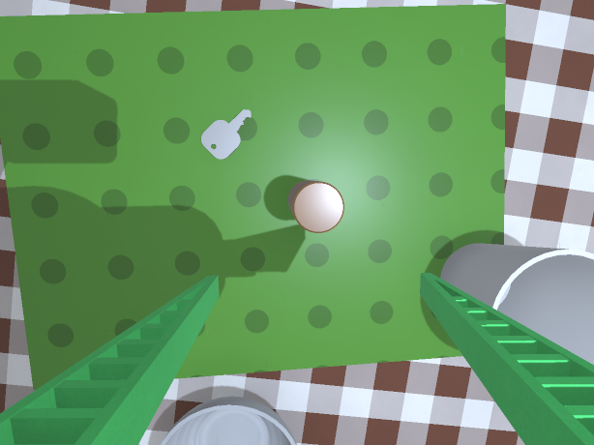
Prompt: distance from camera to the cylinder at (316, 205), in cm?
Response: About 23.8 centimetres from the camera.

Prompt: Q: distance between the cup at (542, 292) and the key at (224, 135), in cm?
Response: Somewhere around 26.3 centimetres.

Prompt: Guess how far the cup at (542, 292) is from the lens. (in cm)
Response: The depth is 29.8 centimetres.

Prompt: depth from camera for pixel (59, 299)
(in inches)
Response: Estimated at 12.4 inches.

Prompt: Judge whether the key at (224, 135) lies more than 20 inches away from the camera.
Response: no

